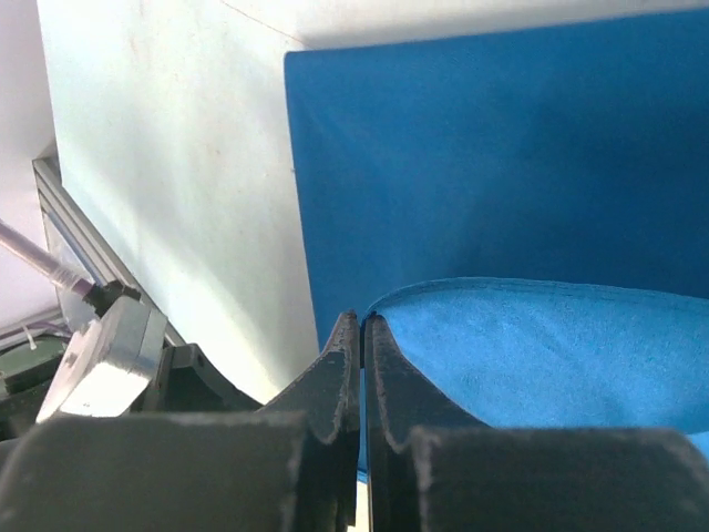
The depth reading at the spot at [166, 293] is 439 mm.
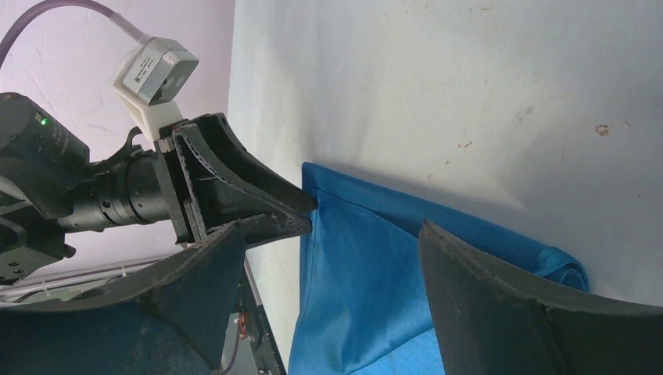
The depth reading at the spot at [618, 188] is 113 mm.
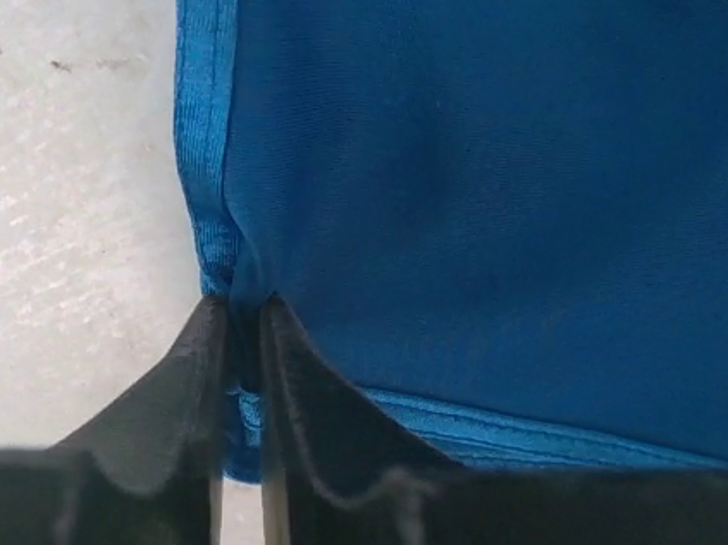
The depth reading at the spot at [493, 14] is 132 mm.
